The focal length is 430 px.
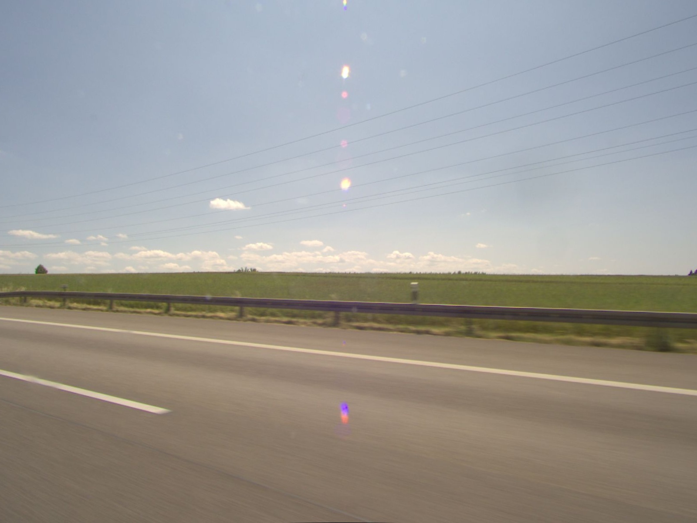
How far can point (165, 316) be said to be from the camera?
51.0 feet

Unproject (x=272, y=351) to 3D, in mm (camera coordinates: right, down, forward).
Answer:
(-1513, 1720, 8481)

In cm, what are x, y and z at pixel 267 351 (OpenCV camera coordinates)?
(-161, 171, 842)

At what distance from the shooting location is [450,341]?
9.86 meters

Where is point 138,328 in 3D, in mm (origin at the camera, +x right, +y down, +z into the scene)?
(-5985, 1831, 12051)

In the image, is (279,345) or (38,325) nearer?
(279,345)

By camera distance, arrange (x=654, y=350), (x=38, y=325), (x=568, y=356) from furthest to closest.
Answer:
(x=38, y=325) > (x=654, y=350) > (x=568, y=356)

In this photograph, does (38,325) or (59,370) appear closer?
(59,370)

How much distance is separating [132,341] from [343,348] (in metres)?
4.95

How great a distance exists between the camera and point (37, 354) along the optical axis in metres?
7.96

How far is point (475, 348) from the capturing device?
353 inches

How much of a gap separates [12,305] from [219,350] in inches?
762

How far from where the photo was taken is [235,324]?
512 inches

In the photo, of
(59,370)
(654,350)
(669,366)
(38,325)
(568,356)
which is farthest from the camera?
(38,325)

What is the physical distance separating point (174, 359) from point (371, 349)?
3750mm

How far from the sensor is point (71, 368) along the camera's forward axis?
266 inches

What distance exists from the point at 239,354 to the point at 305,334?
302cm

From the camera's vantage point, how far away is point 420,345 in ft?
30.3

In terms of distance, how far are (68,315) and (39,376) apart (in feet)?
38.0

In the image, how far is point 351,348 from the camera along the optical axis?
888cm

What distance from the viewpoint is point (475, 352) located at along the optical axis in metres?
8.40

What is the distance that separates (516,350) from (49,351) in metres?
9.31

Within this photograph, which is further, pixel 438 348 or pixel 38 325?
pixel 38 325
